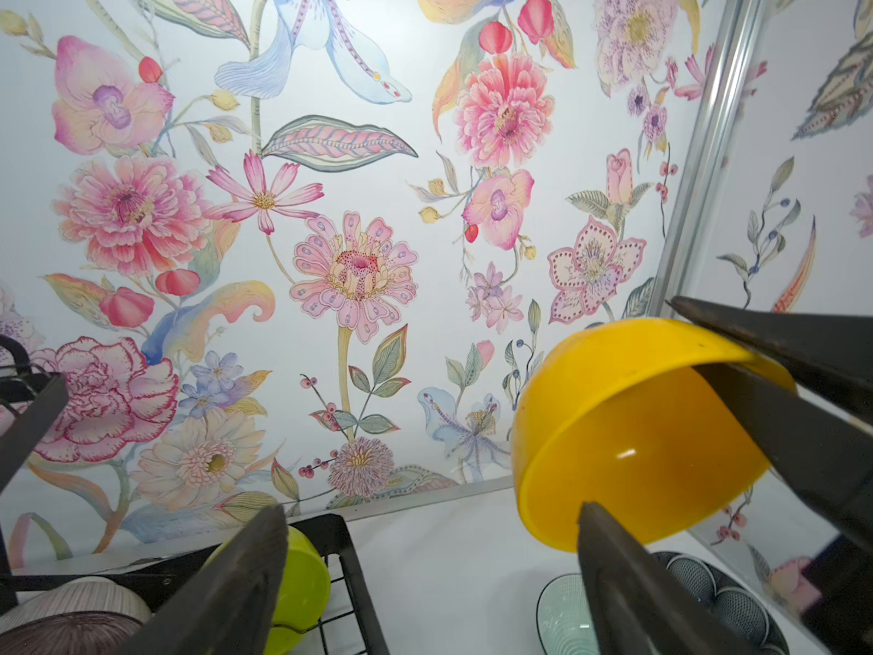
Q1. Picture the gripper moving 10 inches forward the way it points: would its fingertips end up short of the lime green smooth bowl at x=304, y=587?
A1. no

Q2. When the lime green smooth bowl at x=304, y=587 is moved to the orange-yellow glossy round bowl at x=629, y=437, does it go right or left in the photo?
A2. right

Q3. The orange-yellow glossy round bowl at x=629, y=437 stays where it is. Does the lime green smooth bowl at x=304, y=587 need to move up or down in the image to get there?
A3. up

Q4. If the lime green smooth bowl at x=304, y=587 is the reference, is the orange-yellow glossy round bowl at x=629, y=437 farther from the camera or closer?
A4. closer

